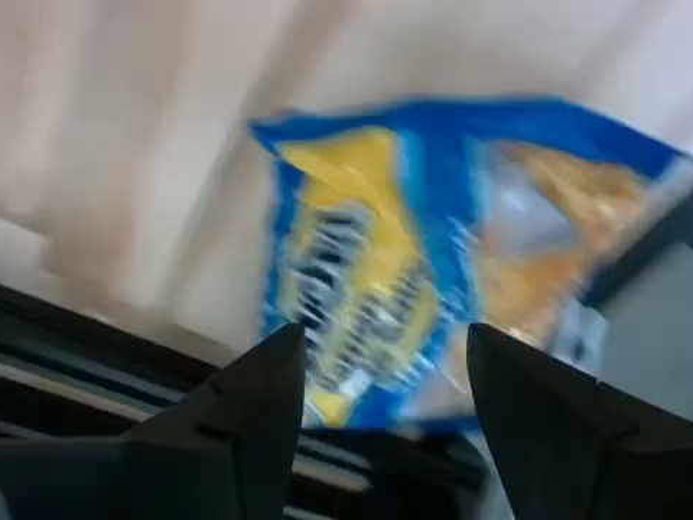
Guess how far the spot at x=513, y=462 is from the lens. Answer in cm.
8.3

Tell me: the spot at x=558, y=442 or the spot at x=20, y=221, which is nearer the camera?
spot at x=558, y=442

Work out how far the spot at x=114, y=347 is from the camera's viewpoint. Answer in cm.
25.3

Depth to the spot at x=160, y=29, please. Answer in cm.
16.4

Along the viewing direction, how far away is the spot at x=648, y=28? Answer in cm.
17.0

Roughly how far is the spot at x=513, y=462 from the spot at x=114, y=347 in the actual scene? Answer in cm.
23.1

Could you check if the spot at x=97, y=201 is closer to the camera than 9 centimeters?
No.

